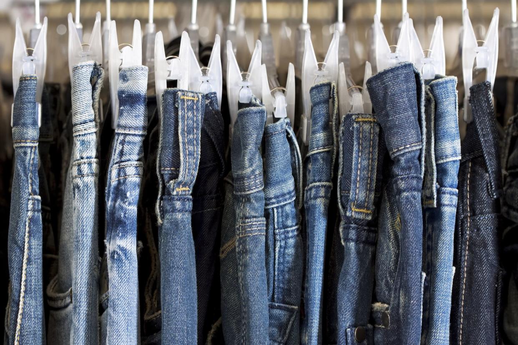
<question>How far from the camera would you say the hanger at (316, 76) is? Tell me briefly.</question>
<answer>Depth: 0.432 m.</answer>
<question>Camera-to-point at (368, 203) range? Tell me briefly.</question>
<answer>Approximately 0.392 m.</answer>
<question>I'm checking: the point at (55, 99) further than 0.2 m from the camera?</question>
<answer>Yes.</answer>
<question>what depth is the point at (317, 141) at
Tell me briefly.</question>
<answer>Somewhere near 0.404 m.</answer>
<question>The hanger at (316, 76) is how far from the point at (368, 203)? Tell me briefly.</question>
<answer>roughly 0.086 m</answer>
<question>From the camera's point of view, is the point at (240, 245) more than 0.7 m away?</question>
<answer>No.</answer>
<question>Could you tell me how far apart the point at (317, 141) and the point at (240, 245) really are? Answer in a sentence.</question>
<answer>It comes to 0.070 m.</answer>
